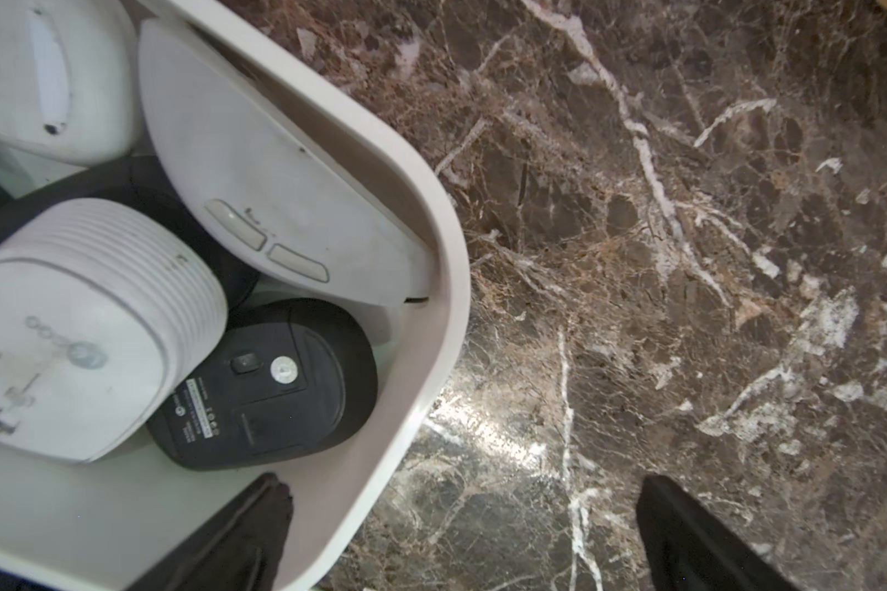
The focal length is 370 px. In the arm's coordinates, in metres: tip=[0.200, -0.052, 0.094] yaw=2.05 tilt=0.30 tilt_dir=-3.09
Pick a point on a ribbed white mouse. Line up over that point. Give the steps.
Ribbed white mouse: pixel (77, 326)
Spot straight below the gripper: (441, 359)
Gap right in the picture ≈ -0.102 m
Gap up in the picture ≈ 0.037 m
Picture right, in the arm's axes = (cos(yaw), sin(yaw)) = (cos(2.05), sin(2.05)) = (-0.461, 0.887)
Picture up, in the arm's axes = (-sin(yaw), cos(yaw)) = (-0.887, -0.461)
Move = gap right * picture right + gap up * picture up = -0.102 * (-0.461, 0.887) + 0.037 * (-0.887, -0.461) = (0.014, -0.108) m
Goal = tip + move = (0.200, -0.052) + (0.014, -0.108) = (0.214, -0.160) m
Distance to move = sqrt(0.014^2 + (-0.108)^2) = 0.109 m
Already lined up (within 0.02 m)? 0.109 >= 0.02, so no
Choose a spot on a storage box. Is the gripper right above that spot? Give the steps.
Storage box: pixel (449, 252)
Spot straight below the gripper: (441, 359)
Gap right in the picture ≈ 0.000 m
Gap up in the picture ≈ 0.055 m
Picture right, in the arm's axes = (cos(yaw), sin(yaw)) = (cos(2.05), sin(2.05)) = (-0.461, 0.887)
Picture up, in the arm's axes = (-sin(yaw), cos(yaw)) = (-0.887, -0.461)
Move = gap right * picture right + gap up * picture up = 0.000 * (-0.461, 0.887) + 0.055 * (-0.887, -0.461) = (-0.049, -0.025) m
Goal = tip + move = (0.200, -0.052) + (-0.049, -0.025) = (0.151, -0.077) m
Distance to move = sqrt((-0.049)^2 + (-0.025)^2) = 0.055 m
Lined up (within 0.02 m)? 0.055 >= 0.02, so no
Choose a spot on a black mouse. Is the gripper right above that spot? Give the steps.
Black mouse: pixel (278, 383)
Spot straight below the gripper: (441, 359)
Gap right in the picture ≈ -0.063 m
Gap up in the picture ≈ 0.007 m, after correcting for the viewing angle (in raw pixels, the point is below the landing spot)
Picture right, in the arm's axes = (cos(yaw), sin(yaw)) = (cos(2.05), sin(2.05)) = (-0.461, 0.887)
Picture up, in the arm's axes = (-sin(yaw), cos(yaw)) = (-0.887, -0.461)
Move = gap right * picture right + gap up * picture up = -0.063 * (-0.461, 0.887) + 0.007 * (-0.887, -0.461) = (0.023, -0.059) m
Goal = tip + move = (0.200, -0.052) + (0.023, -0.059) = (0.223, -0.111) m
Distance to move = sqrt(0.023^2 + (-0.059)^2) = 0.063 m
Lined up (within 0.02 m)? 0.063 >= 0.02, so no
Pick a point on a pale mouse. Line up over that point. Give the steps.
Pale mouse: pixel (95, 75)
Spot straight below the gripper: (441, 359)
Gap right in the picture ≈ -0.105 m
Gap up in the picture ≈ 0.104 m
Picture right, in the arm's axes = (cos(yaw), sin(yaw)) = (cos(2.05), sin(2.05)) = (-0.461, 0.887)
Picture up, in the arm's axes = (-sin(yaw), cos(yaw)) = (-0.887, -0.461)
Move = gap right * picture right + gap up * picture up = -0.105 * (-0.461, 0.887) + 0.104 * (-0.887, -0.461) = (-0.044, -0.141) m
Goal = tip + move = (0.200, -0.052) + (-0.044, -0.141) = (0.156, -0.193) m
Distance to move = sqrt((-0.044)^2 + (-0.141)^2) = 0.148 m
Already lined up (within 0.02 m)? 0.148 >= 0.02, so no
